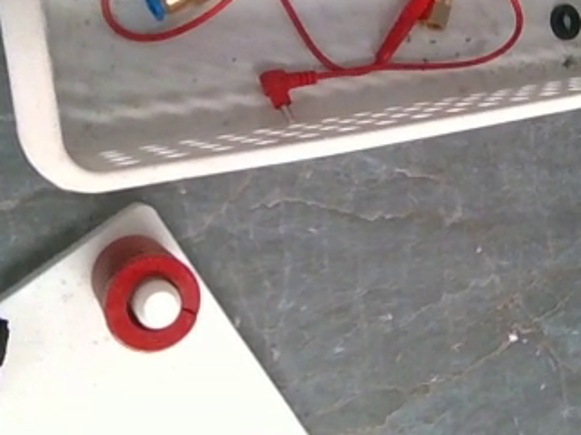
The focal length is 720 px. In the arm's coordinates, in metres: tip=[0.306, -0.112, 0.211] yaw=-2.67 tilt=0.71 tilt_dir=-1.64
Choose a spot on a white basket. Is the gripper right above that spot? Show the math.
White basket: pixel (116, 114)
Where the gripper would land: (176, 285)
Error right in the picture ≈ -0.015 m
Error up in the picture ≈ 0.060 m
Picture right, in the arm's axes = (cos(yaw), sin(yaw)) = (cos(-2.67), sin(-2.67)) = (-0.891, -0.454)
Picture up, in the arm's axes = (-sin(yaw), cos(yaw)) = (0.454, -0.891)
Move = error right × picture right + error up × picture up = -0.015 × (-0.891, -0.454) + 0.060 × (0.454, -0.891) = (0.041, -0.047) m
New position = tip + move = (0.306, -0.112) + (0.041, -0.047) = (0.347, -0.159) m
Length of the move = √(0.041² + (-0.047)²) = 0.062 m
Lined up (within 0.02 m)? 0.062 ≥ 0.02, so no
